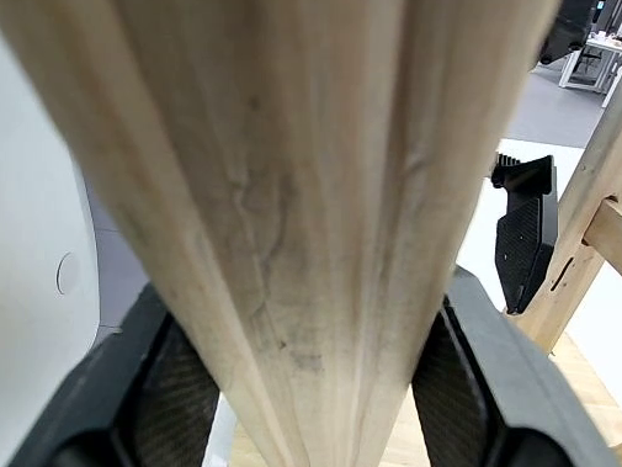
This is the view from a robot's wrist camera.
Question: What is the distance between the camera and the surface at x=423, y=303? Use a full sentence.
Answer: From the lens, the surface at x=423, y=303 is about 6.0cm away.

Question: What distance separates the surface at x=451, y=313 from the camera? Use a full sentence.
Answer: Along the camera's viewing axis, the surface at x=451, y=313 is 6.5cm out.

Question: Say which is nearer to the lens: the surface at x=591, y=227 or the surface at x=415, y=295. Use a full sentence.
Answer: Comparing the surface at x=591, y=227 and the surface at x=415, y=295, the smaller distance from the camera belongs to the surface at x=415, y=295.

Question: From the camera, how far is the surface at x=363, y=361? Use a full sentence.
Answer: Measured from the camera, the surface at x=363, y=361 is 6.8cm away.

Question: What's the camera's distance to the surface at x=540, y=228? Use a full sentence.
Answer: The picture puts the surface at x=540, y=228 at a depth of 17.9cm.

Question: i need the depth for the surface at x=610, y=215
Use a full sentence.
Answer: The surface at x=610, y=215 sits 23.6cm from the camera.

